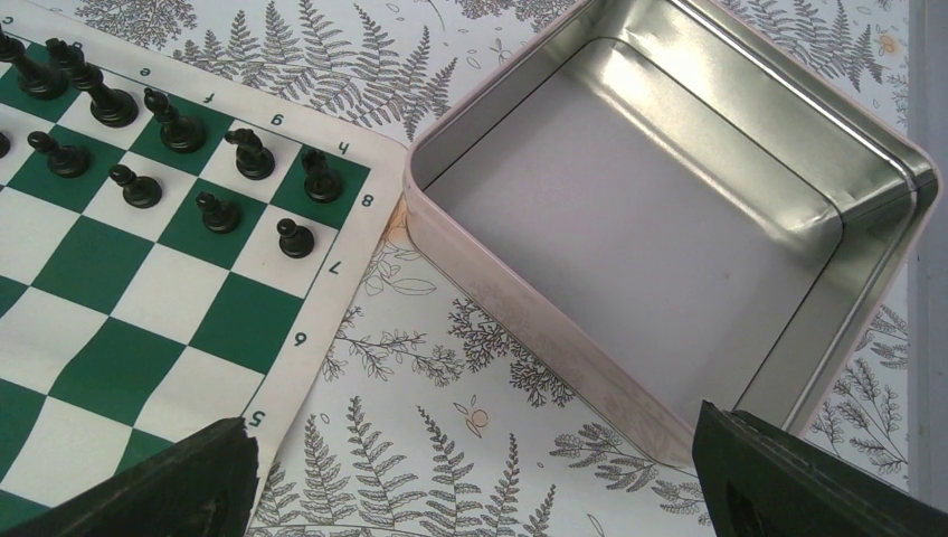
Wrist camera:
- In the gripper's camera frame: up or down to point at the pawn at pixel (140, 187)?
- up
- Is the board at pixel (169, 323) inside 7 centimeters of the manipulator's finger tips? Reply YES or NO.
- NO
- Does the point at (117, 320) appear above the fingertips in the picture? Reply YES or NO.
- YES
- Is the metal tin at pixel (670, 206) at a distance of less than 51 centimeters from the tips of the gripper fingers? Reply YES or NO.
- YES
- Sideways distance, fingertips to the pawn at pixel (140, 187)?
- 16.0 centimeters to the left
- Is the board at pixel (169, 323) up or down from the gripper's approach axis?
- down
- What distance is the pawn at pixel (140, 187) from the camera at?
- 21.8 centimeters
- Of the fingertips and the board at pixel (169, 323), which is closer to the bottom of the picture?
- the fingertips
